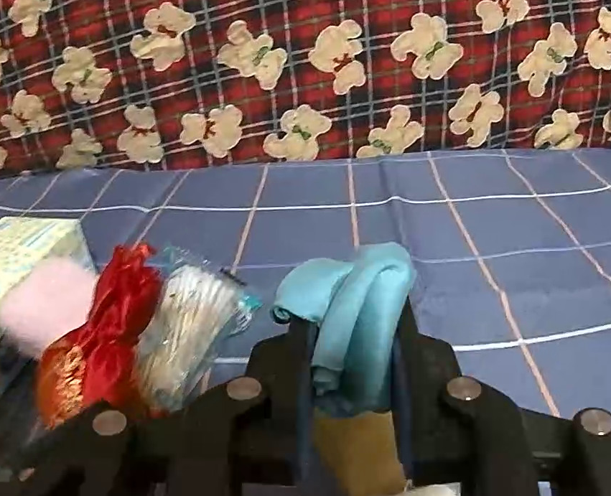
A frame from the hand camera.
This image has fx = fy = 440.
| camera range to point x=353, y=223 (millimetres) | 359 |
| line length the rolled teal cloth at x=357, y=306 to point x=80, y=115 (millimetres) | 475 |
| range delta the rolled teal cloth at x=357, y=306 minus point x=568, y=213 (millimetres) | -238 |
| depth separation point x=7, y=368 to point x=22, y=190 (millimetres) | 252 |
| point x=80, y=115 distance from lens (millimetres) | 450 |
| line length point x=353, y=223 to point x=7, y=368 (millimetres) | 280 |
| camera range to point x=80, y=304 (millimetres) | 226 |
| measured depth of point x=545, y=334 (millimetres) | 228 |
